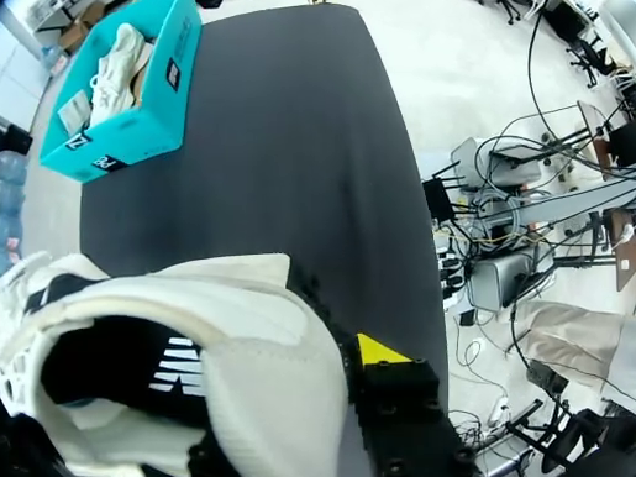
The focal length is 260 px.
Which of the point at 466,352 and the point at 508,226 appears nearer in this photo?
the point at 508,226

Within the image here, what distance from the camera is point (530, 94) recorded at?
1366 millimetres

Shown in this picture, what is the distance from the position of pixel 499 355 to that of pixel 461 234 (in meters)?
0.839

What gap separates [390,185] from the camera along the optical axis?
0.422 meters

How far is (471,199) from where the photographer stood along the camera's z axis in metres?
1.065

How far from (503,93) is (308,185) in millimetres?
1937

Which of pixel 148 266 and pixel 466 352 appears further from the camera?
pixel 466 352

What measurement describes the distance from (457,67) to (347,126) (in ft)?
5.351

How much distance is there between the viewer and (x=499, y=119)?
1.306 meters

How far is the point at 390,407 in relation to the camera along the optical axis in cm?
6.6

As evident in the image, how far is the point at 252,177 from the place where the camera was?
1.353 feet

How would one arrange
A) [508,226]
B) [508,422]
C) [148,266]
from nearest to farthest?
[148,266] → [508,226] → [508,422]

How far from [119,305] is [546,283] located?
1.399 meters

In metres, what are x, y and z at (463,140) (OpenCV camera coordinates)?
(0.839, -0.579, 1.266)

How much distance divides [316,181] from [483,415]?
1752mm

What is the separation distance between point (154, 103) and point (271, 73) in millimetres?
240

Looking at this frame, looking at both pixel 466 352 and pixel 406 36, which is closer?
pixel 466 352

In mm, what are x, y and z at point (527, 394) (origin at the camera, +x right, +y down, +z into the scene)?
(1471, 1121, 1131)

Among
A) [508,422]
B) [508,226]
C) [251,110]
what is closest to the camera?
[251,110]

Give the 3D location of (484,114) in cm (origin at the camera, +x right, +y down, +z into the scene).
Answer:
(107.4, -82.3, 130.1)

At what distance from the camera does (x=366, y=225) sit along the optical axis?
413 millimetres

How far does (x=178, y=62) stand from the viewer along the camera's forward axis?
356 millimetres

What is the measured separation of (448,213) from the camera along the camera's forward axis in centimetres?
107.7
